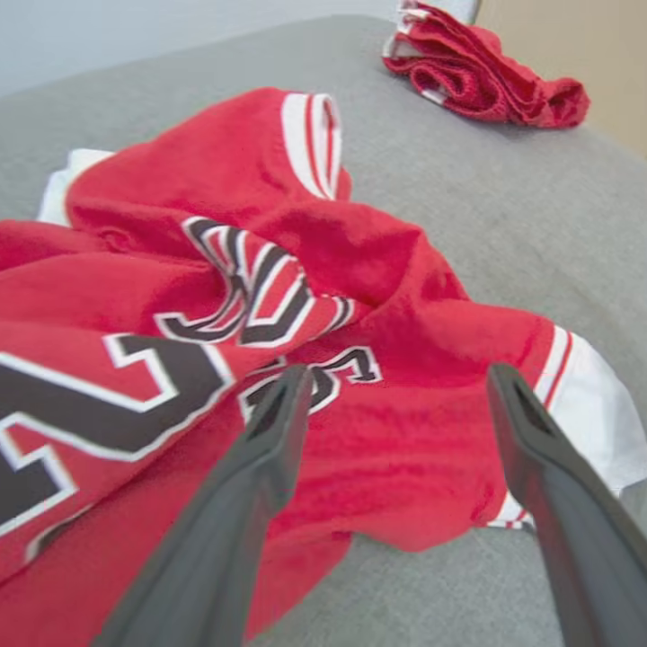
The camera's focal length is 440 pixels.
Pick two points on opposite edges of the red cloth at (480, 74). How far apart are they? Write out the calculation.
Actual span ~ 19.3 cm
Edge pixels: (393, 37), (582, 119)
Span in the image = sqrt((582 - 393)**2 + (119 - 37)**2) = 206 px
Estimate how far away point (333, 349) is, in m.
0.174
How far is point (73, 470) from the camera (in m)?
0.123
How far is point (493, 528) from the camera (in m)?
0.173
